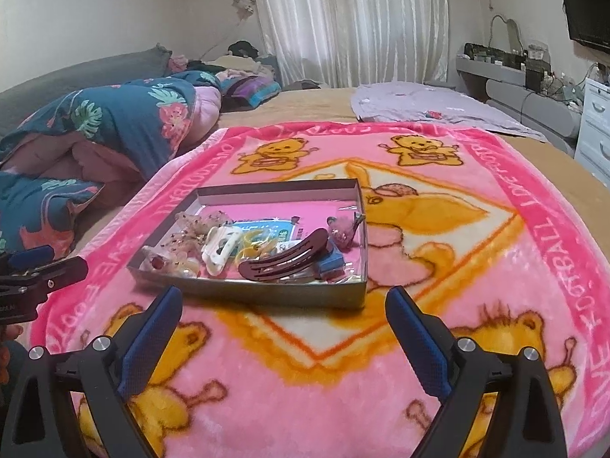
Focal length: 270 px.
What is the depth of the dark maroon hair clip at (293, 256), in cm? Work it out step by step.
Physical size: about 9.9 cm
Endpoints: (244, 278), (329, 241)
Apparent size = sqrt((329 - 244)^2 + (278 - 241)^2) = 93 px
Depth = focal length * physical size / apparent size = 270 * 9.9 / 93 = 28.7 cm
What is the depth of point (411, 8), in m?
1.828
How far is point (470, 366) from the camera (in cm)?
5.3
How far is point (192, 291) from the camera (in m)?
0.291
